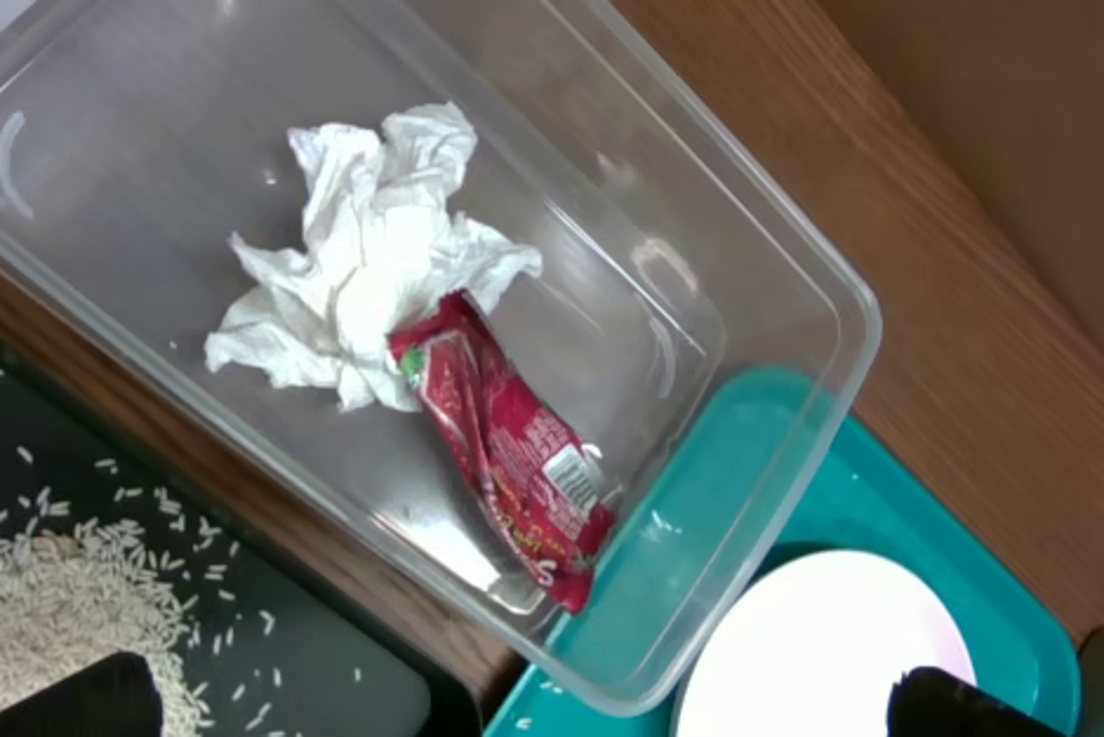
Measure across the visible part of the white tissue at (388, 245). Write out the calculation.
True size ~ 12.2 cm
Edges: (341, 400), (430, 108)
Size in pixels = sqrt((430 - 341)**2 + (400 - 108)**2) = 305 px
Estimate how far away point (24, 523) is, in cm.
27.4
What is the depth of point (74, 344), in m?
0.286
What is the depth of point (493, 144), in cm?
34.5
